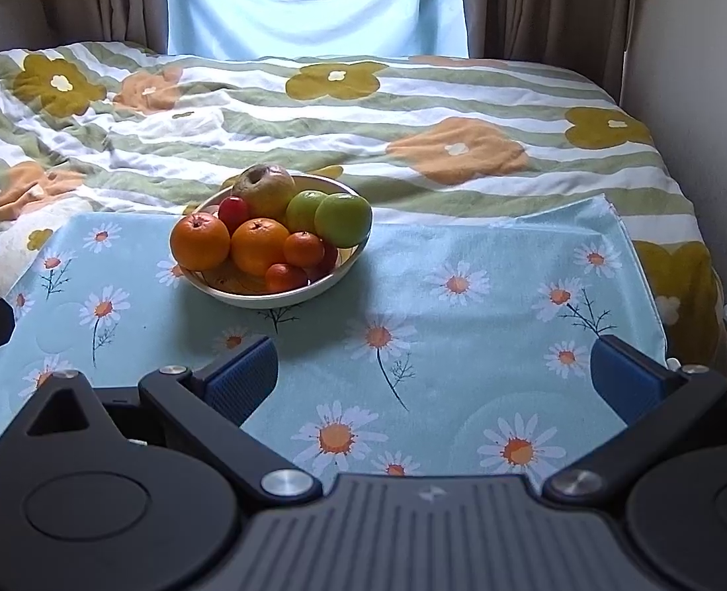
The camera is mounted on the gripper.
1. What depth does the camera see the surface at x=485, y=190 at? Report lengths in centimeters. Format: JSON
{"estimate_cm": 86.2}
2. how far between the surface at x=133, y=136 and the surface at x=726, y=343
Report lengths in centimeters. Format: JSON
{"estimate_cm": 136.2}
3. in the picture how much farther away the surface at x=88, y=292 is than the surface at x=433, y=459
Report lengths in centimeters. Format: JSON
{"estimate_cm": 13.9}
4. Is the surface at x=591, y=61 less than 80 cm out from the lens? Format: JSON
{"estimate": false}
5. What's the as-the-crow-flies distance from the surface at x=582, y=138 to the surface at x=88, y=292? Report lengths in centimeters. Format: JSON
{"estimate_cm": 98.8}
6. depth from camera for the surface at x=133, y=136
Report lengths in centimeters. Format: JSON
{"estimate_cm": 110.4}
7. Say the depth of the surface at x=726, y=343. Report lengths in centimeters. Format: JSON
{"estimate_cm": 67.2}
